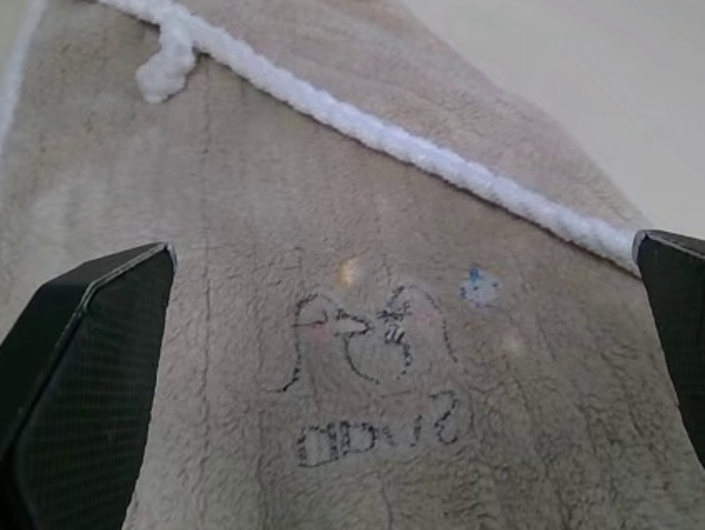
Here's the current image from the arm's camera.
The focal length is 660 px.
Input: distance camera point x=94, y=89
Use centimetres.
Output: 21.7
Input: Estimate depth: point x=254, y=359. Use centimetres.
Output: 15.7
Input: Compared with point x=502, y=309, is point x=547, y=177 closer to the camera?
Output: No
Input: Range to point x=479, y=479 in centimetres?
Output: 14.2
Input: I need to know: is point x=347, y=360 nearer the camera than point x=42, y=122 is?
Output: Yes
